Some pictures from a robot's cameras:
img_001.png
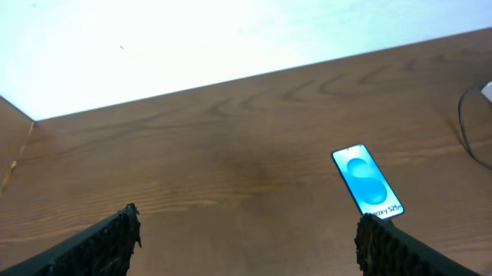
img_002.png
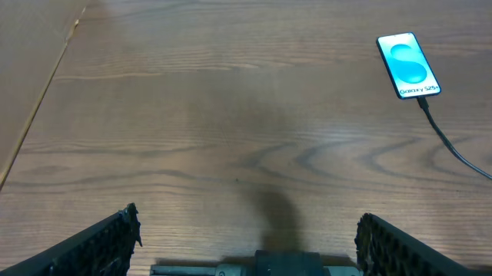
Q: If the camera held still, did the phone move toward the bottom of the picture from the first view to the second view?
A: No.
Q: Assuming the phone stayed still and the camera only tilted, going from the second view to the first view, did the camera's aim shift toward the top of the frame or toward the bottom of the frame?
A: Toward the top of the frame.
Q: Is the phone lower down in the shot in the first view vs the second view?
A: Yes.
